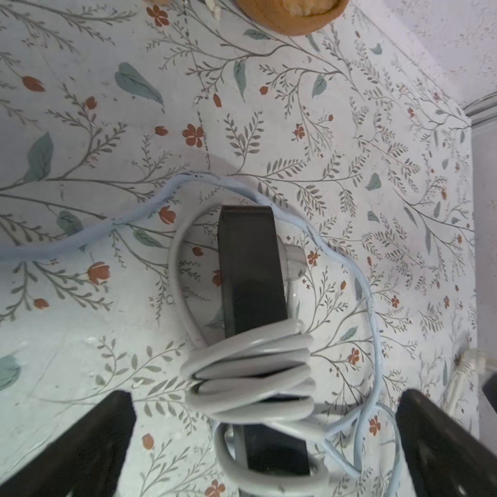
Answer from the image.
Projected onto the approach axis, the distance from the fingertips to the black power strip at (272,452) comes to 13 millimetres.
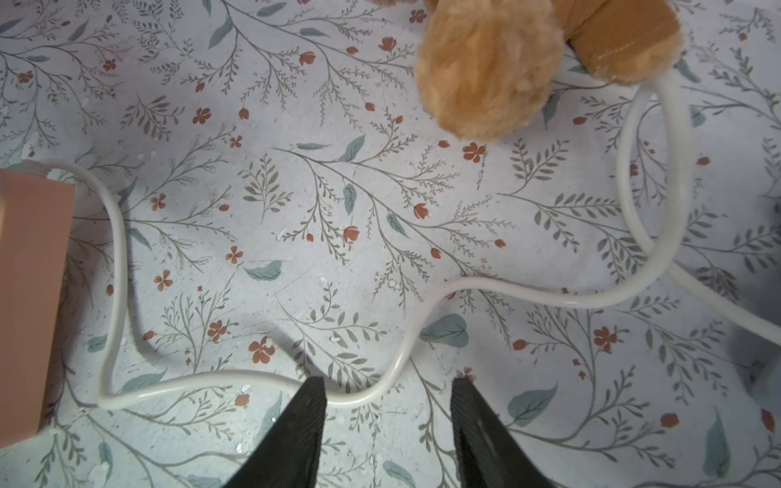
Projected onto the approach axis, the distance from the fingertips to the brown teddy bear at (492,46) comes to 67 millimetres.
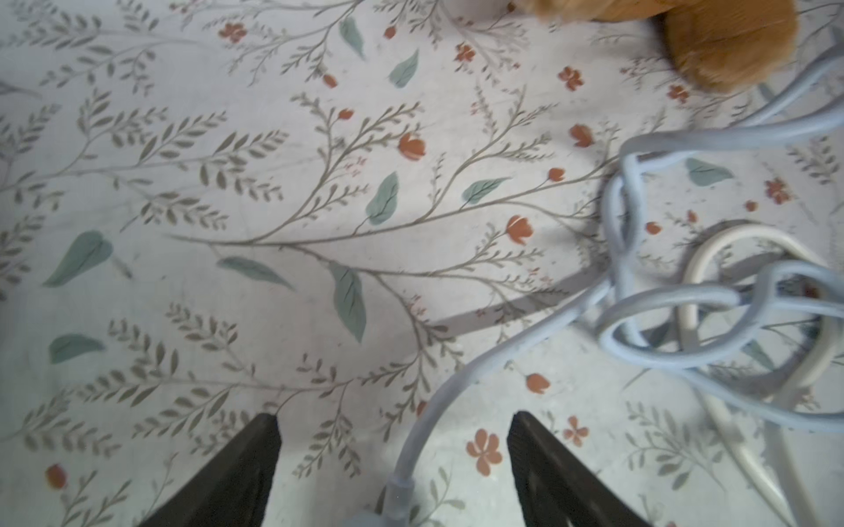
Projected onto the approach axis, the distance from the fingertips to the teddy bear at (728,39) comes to 141 millimetres.
